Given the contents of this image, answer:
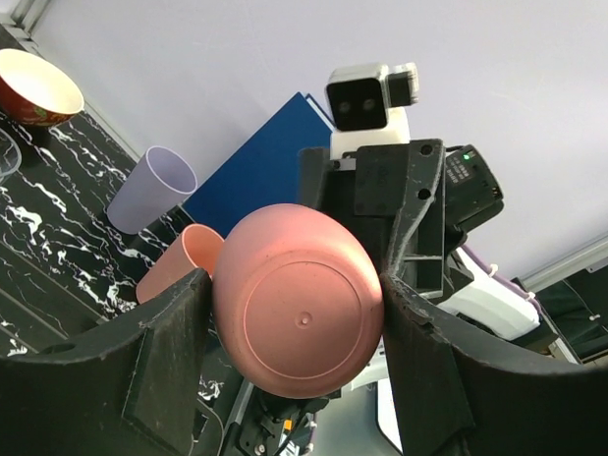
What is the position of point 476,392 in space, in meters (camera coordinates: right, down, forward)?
(0.031, 0.030, 0.069)

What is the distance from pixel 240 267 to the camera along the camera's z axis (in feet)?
0.400

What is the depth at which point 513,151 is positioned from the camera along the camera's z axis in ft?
2.286

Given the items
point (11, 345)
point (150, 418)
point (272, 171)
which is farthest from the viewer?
point (272, 171)

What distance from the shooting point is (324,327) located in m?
0.122

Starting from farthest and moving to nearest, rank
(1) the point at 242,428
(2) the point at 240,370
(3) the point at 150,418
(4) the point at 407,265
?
(1) the point at 242,428 > (4) the point at 407,265 > (2) the point at 240,370 > (3) the point at 150,418

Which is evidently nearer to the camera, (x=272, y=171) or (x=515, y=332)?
(x=515, y=332)

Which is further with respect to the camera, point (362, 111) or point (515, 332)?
point (515, 332)

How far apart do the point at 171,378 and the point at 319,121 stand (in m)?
0.573

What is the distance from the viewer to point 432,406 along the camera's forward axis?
0.090 meters

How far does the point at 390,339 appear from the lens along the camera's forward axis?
0.129 m

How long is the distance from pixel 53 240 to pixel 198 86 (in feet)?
1.300

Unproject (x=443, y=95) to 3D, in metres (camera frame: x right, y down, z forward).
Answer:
(0.247, -0.234, 0.677)

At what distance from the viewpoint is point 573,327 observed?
88.3 cm

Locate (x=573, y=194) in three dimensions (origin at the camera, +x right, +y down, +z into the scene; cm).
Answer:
(50.4, -6.3, 71.1)

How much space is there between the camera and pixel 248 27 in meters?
0.679

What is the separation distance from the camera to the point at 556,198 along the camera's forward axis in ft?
2.358

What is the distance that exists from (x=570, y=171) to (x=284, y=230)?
0.761 metres

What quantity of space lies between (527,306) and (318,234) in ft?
1.517

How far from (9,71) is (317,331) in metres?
0.630

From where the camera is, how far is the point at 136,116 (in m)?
0.774

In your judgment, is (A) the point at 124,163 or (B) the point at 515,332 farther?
(A) the point at 124,163

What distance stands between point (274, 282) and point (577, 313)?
1.001m
